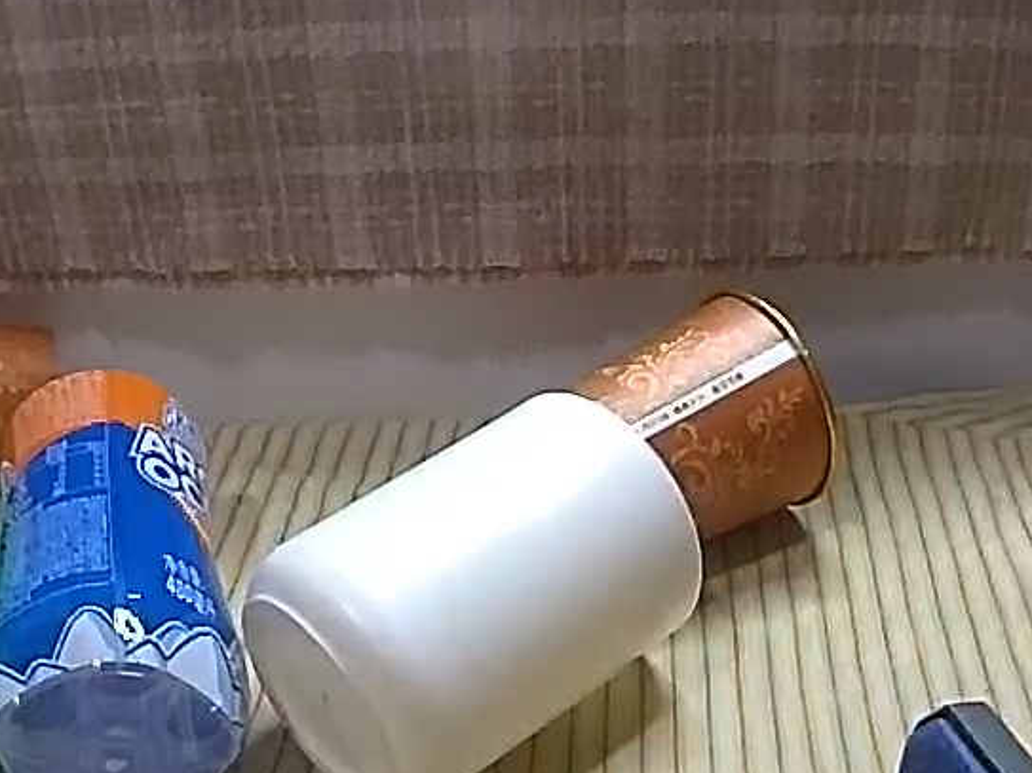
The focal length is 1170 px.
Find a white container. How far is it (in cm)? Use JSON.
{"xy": [474, 597], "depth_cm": 25.8}
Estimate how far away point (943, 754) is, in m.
0.097
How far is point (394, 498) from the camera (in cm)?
28.3
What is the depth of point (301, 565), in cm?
26.5
